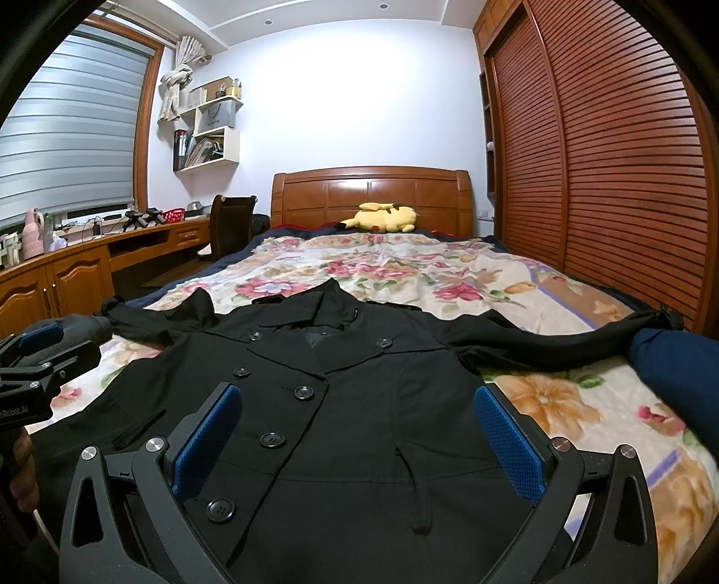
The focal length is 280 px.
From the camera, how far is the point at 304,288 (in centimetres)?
77.0

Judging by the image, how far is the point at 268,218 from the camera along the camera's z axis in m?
2.002

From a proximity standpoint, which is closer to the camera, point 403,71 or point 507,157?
point 507,157

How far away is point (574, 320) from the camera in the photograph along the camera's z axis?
16.97 inches

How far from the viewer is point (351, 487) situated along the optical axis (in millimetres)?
171

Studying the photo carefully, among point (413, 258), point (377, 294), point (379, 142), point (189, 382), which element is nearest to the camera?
point (189, 382)

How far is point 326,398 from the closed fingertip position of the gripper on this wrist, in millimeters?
195

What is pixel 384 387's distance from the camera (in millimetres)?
320

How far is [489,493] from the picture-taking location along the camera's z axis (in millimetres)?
141

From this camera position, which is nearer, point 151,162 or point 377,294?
point 377,294

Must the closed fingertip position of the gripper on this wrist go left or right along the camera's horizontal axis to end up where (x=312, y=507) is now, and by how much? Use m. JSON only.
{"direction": "left", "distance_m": 0.030}

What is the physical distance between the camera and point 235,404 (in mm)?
104

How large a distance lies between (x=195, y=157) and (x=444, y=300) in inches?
86.26

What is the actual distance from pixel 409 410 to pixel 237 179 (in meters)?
2.262

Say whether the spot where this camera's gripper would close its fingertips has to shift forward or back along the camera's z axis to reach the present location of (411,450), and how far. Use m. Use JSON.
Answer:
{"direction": "forward", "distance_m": 0.062}

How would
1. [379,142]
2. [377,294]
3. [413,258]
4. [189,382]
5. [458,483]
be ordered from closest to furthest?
[458,483]
[189,382]
[377,294]
[413,258]
[379,142]

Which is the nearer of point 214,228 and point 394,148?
point 214,228

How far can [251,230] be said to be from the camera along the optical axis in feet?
5.480

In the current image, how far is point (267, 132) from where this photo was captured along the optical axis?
180.4 centimetres

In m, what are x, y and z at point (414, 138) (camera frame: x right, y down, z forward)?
(0.425, -1.199, 1.715)

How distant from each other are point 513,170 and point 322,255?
44.82 inches

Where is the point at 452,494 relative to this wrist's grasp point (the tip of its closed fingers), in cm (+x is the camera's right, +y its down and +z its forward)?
(6.2, 8.7, 1.5)

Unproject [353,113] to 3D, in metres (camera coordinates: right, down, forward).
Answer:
(-0.013, -1.408, 1.706)

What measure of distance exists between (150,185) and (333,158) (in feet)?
4.677

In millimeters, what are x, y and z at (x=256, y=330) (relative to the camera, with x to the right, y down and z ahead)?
(-179, 45, 482)

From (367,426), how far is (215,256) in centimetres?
135.6

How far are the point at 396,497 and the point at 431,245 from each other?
1.408 m
